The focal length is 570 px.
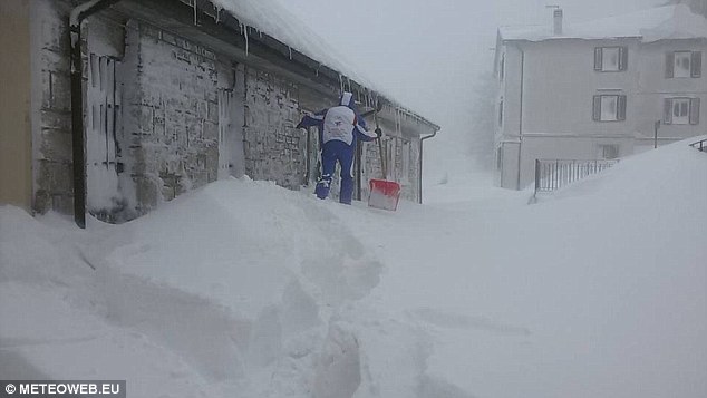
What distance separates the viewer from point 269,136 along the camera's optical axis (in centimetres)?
717

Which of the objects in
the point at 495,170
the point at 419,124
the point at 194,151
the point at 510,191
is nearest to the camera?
the point at 194,151

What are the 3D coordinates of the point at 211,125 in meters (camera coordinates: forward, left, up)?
(5.88, 1.46, 0.76)

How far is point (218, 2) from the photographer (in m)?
4.44

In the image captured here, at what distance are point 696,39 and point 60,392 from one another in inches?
1090

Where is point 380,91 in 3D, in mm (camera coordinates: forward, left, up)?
(10141, -485, 1899)

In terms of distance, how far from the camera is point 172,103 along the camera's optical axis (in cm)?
517

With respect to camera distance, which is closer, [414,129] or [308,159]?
[308,159]

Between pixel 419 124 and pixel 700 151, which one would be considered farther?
pixel 419 124

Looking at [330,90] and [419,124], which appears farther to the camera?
[419,124]

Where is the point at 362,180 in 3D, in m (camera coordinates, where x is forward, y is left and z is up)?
(11.37, -0.19, 0.38)

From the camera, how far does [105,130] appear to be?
4.50m

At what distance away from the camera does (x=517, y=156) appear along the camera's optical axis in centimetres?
2355

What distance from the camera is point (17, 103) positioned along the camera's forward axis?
3.50 metres

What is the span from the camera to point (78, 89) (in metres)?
3.87

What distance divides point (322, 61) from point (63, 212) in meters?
3.96

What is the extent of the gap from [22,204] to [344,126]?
159 inches

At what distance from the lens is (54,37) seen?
375 cm

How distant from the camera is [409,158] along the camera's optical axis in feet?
51.8

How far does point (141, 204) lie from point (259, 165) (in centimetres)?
230

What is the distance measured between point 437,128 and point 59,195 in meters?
13.0

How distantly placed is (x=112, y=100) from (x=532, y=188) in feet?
48.2

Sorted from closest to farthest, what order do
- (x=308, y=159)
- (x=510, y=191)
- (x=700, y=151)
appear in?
(x=308, y=159)
(x=700, y=151)
(x=510, y=191)
